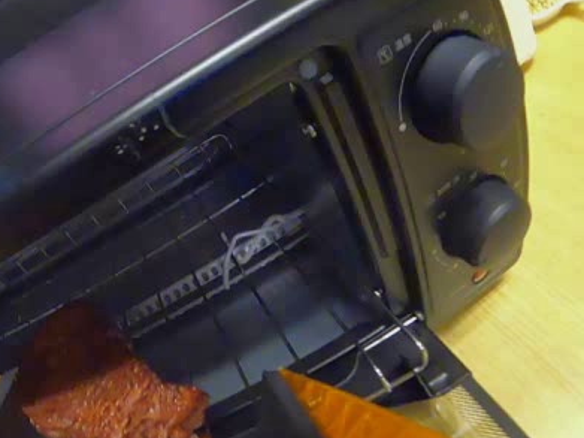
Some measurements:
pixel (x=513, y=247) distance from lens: 19 centimetres
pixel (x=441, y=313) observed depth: 21 centimetres
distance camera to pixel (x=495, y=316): 24 centimetres
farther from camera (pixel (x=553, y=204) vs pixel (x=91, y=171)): Pixel (x=553, y=204)
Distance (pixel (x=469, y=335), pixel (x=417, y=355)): 6 centimetres
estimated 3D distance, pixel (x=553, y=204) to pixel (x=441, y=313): 12 centimetres
